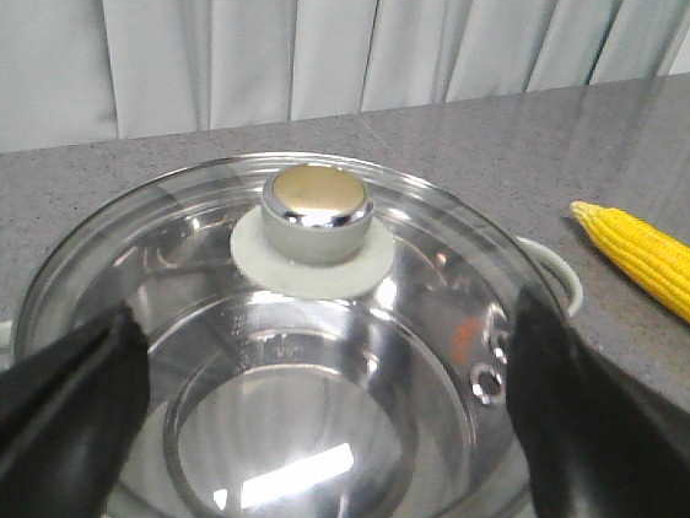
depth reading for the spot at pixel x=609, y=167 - 691 mm
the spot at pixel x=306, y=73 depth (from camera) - 663 mm
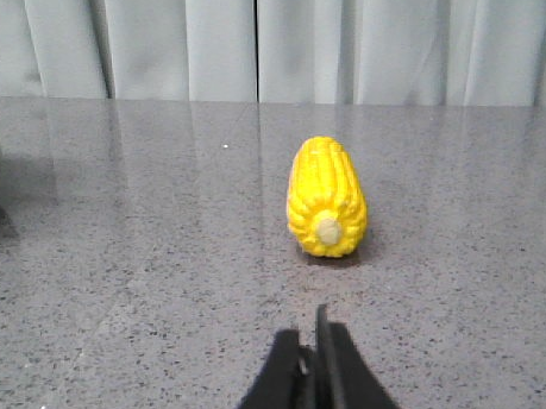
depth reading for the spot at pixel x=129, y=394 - 252 mm
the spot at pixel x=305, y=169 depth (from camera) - 382 mm
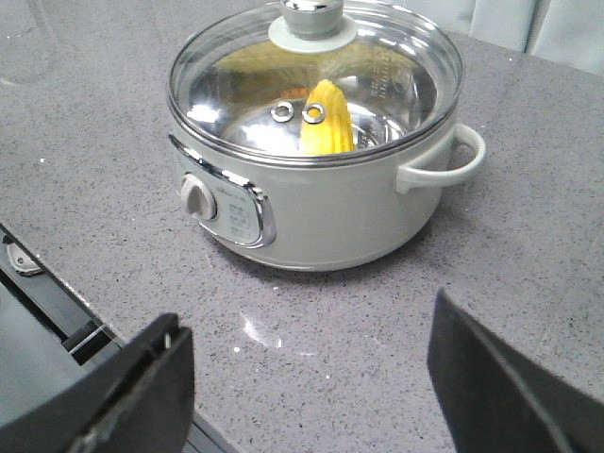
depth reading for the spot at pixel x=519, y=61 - 648 mm
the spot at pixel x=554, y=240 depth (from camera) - 428 mm
